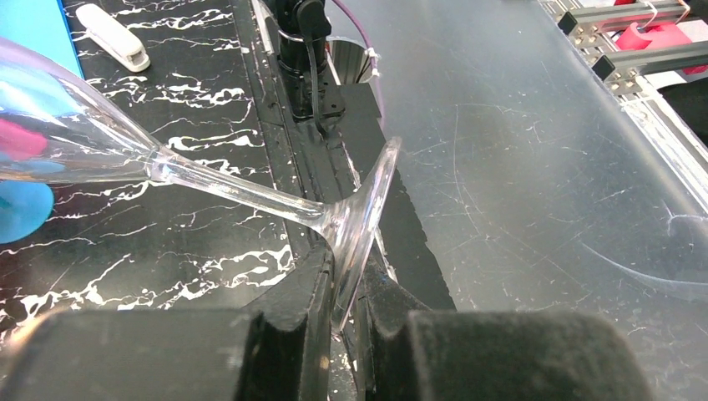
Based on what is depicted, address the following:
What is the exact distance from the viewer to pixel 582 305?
0.392 metres

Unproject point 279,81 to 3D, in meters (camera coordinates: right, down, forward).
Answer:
(-0.094, -0.168, 0.494)

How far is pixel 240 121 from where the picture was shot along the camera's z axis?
453mm

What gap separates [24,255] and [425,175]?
0.432 meters

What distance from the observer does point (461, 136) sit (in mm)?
483

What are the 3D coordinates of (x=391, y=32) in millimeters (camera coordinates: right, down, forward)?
(69, -271, 567)

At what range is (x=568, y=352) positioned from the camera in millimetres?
31

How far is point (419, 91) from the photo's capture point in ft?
1.685

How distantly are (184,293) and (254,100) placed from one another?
0.845 feet

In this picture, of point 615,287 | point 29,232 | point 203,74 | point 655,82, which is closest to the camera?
point 29,232

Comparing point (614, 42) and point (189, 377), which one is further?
point (614, 42)

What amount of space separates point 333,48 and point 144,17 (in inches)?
10.93

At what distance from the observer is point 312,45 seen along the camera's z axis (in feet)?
1.428

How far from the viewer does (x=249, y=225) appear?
1.278 ft

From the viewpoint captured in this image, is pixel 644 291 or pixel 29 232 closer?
pixel 29 232

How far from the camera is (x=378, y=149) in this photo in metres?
0.454

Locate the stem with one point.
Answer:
[234, 190]

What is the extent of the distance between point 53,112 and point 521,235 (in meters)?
0.436
